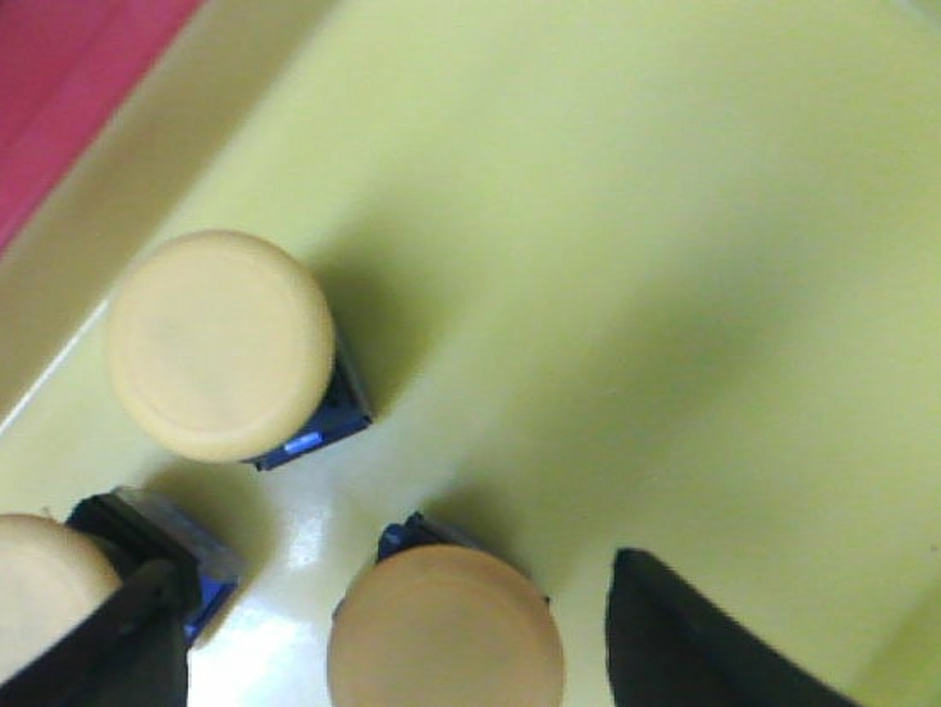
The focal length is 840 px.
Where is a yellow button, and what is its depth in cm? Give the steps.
Location: (219, 320)
Edge pixels: (221, 231), (221, 461)
Size in the image = 461 - 231 = 230 px
Physical size ~ 3.8 cm
Distance from the camera = focal length * physical size / size in the image = 840 * 3.8 / 230 = 13.9 cm
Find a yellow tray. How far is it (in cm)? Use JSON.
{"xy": [623, 243], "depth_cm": 20.9}
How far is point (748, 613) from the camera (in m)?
0.200
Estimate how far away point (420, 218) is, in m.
0.214
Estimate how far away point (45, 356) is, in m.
0.216
